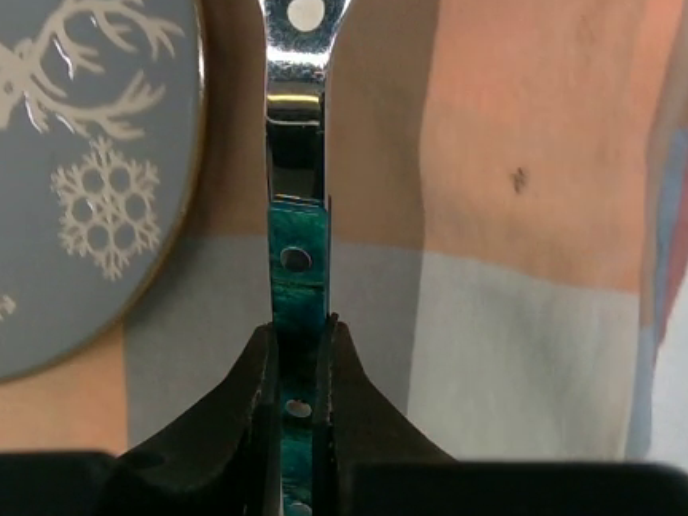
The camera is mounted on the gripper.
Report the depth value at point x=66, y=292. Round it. 20 centimeters or so.
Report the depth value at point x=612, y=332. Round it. 18 centimeters or so.
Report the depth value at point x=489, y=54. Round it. 18 centimeters or so.
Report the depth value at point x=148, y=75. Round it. 18 centimeters or so.
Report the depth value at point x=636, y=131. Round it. 18 centimeters or so.
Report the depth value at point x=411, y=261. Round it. 20 centimeters or so.
